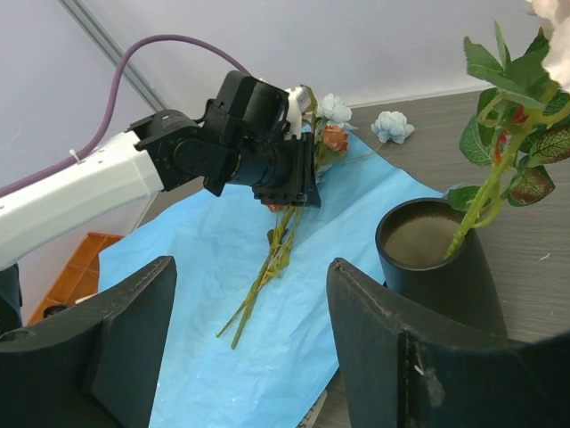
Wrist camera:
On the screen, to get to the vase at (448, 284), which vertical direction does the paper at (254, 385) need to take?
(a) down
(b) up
(b) up
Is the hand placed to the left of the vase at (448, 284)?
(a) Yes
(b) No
(a) Yes
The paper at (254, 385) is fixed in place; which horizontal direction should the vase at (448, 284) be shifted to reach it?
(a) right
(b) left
(b) left
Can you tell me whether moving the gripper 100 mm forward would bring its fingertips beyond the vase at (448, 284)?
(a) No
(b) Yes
(b) Yes
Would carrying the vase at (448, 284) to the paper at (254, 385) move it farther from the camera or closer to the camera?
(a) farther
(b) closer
(a) farther
